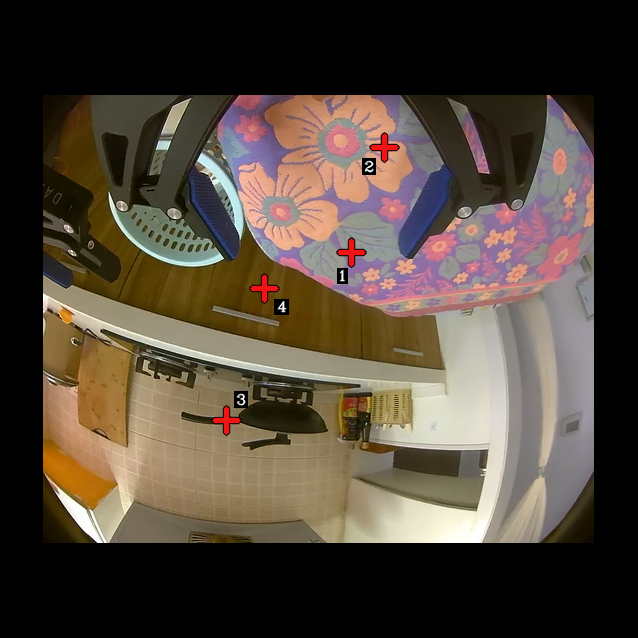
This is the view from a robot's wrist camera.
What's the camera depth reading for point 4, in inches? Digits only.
18.6
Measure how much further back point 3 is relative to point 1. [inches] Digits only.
12.6
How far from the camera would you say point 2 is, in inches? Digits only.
5.0
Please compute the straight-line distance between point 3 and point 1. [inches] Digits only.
24.5
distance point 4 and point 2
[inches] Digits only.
15.6
